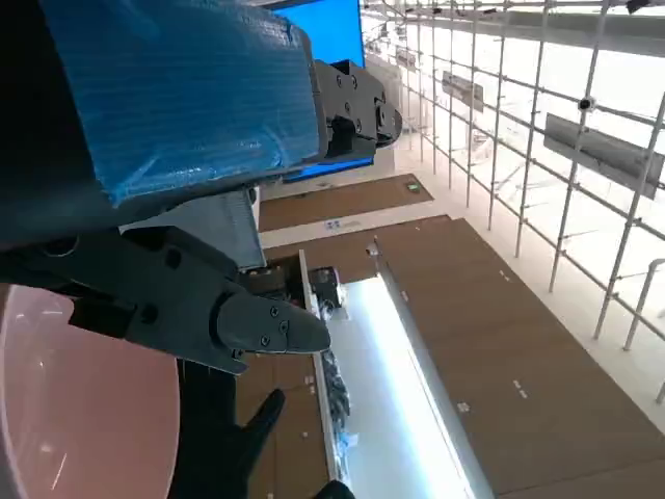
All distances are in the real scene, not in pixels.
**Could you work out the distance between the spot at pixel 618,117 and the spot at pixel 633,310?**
1.30 meters

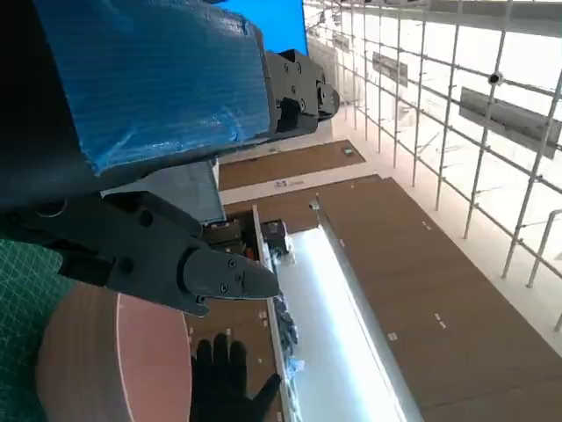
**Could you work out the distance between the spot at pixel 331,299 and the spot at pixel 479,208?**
1.69 meters

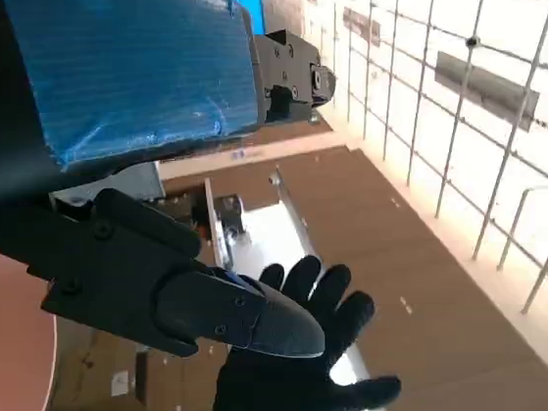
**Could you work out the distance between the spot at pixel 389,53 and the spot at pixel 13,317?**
4.25 meters

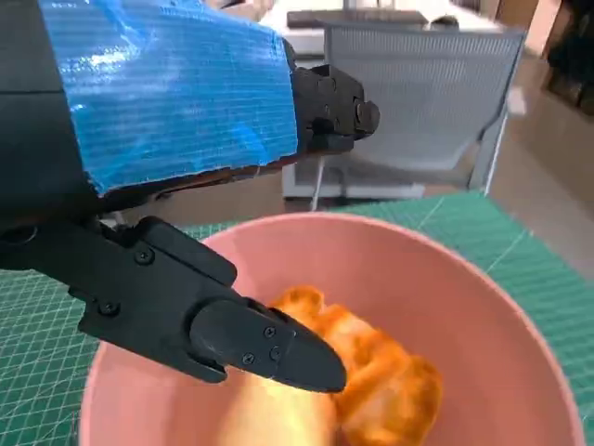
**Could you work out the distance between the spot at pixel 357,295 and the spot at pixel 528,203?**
1.69 meters

